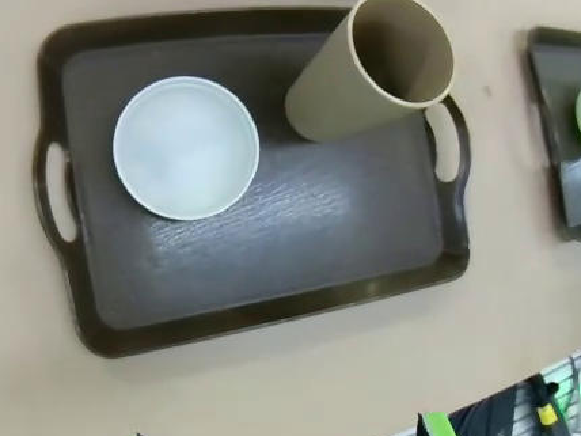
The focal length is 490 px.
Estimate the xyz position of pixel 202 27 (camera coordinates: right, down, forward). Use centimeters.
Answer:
(-8.1, -18.3, 44.3)

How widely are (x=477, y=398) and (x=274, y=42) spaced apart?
1.651 feet

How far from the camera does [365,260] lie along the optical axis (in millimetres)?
519

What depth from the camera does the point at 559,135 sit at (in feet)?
2.060

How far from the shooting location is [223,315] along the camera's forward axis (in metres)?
0.444

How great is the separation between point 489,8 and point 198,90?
47.2 centimetres

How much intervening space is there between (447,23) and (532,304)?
15.84 inches

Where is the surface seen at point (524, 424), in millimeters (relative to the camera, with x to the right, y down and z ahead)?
(423, 354, 754)

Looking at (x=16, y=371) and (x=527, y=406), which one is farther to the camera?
(x=527, y=406)

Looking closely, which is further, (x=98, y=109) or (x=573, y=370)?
(x=573, y=370)

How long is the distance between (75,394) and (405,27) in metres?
0.418

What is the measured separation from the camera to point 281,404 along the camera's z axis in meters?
0.478

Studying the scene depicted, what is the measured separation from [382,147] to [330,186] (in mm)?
83

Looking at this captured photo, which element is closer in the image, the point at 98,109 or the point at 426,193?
the point at 98,109

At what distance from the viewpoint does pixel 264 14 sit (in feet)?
1.531

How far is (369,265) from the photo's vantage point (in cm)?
52.2

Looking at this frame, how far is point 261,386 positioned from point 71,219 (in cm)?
24.3

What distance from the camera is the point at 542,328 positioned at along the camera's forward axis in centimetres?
64.4

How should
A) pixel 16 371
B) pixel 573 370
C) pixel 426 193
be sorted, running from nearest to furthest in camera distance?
pixel 16 371
pixel 426 193
pixel 573 370

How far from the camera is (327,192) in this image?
1.650 feet

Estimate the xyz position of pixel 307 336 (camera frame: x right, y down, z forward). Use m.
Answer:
(0.018, 0.120, 0.493)

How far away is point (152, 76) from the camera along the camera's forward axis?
42.4cm

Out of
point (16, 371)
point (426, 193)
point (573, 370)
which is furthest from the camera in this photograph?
point (573, 370)
